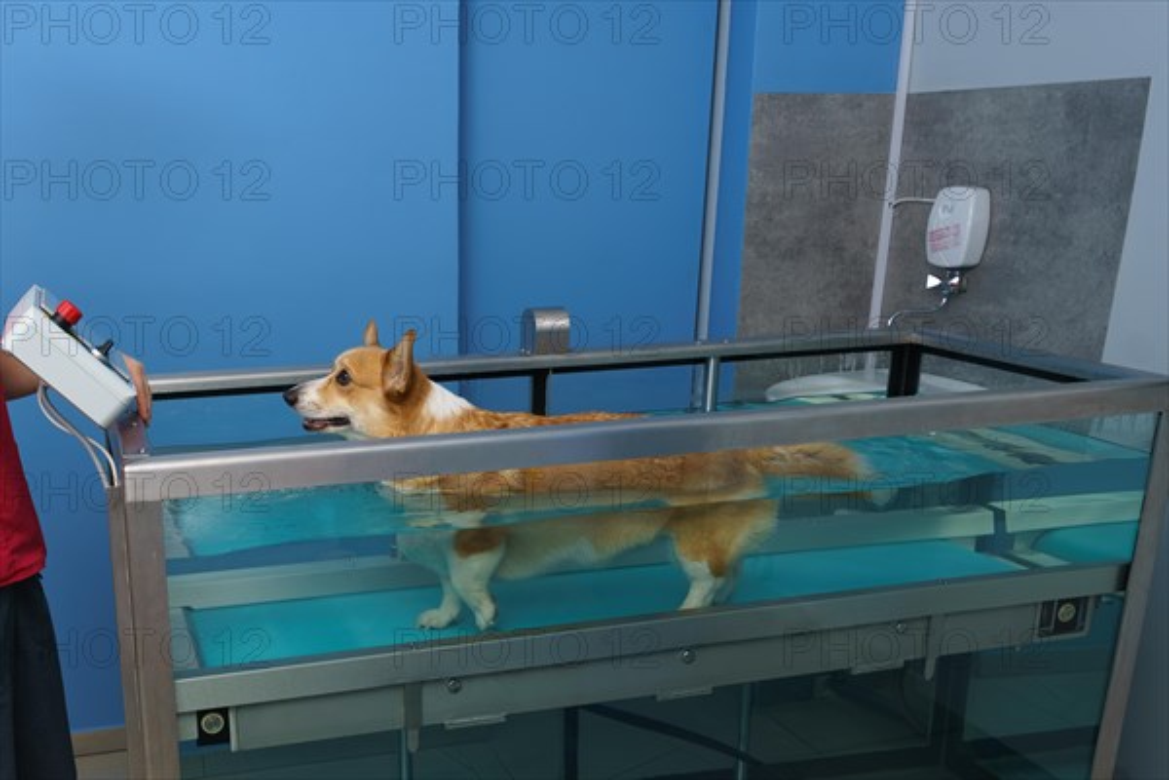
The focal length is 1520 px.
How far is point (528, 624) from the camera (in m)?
2.31
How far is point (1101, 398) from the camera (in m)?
2.52
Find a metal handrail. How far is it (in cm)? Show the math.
Location: (622, 441)
Opposite edges: (131, 480), (1168, 394)
Size in pixels = √((1168 - 131)² + (480 - 394)²) = 1041 px
Real size ≈ 150.8 cm
Depth = focal length × real size / size in pixels = 1520 × 150.8 / 1041 = 220.2 cm
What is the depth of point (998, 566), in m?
2.59
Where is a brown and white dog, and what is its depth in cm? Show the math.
Location: (480, 552)
Opposite edges: (289, 404), (866, 474)
Size in pixels = √((866 - 289)² + (474 - 404)²) = 581 px
Real size ≈ 89.6 cm
Depth = focal length × real size / size in pixels = 1520 × 89.6 / 581 = 234.4 cm
